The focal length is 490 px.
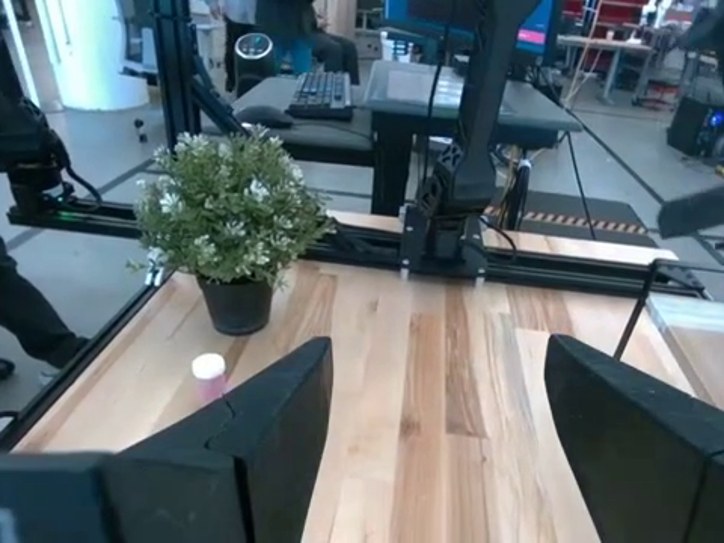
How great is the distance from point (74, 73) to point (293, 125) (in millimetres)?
3855

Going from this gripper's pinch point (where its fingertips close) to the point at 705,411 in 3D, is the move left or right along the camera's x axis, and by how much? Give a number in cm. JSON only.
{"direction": "right", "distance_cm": 3.1}

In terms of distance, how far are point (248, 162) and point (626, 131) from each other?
5.626m

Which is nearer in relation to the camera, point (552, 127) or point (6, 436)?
point (6, 436)

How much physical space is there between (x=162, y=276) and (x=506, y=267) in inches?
19.49

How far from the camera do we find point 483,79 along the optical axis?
55.0cm

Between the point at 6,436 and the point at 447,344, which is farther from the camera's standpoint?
the point at 447,344

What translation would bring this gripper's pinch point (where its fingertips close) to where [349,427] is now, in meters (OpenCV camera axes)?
(-0.031, 0.131, 0.367)

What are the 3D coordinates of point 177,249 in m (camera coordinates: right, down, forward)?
(-0.178, -0.021, 0.489)

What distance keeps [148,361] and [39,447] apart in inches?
4.99

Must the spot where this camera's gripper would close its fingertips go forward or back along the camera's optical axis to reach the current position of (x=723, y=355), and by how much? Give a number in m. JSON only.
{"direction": "forward", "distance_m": 0.240}

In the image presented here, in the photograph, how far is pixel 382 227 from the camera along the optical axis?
0.866 m

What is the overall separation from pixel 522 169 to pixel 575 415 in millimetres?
1571

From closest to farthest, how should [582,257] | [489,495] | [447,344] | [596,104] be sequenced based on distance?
[489,495]
[447,344]
[582,257]
[596,104]

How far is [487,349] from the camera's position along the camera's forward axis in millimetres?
589

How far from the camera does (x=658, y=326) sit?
394mm

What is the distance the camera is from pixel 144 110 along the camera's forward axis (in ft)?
14.685

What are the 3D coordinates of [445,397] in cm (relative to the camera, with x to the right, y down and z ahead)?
(9.0, 13.3, 51.4)

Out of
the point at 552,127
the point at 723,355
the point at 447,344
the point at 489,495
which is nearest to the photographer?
the point at 723,355

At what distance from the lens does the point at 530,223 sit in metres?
2.940

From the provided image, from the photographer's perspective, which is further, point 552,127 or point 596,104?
point 596,104

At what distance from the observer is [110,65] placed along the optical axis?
4.143 m

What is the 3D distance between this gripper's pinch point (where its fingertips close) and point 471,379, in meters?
0.457

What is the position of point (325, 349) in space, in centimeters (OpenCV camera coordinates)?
(-0.7, 1.5, 9.8)

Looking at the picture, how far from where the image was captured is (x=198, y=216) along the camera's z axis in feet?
1.558

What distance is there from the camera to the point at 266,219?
498 mm

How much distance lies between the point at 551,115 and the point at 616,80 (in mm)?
5322
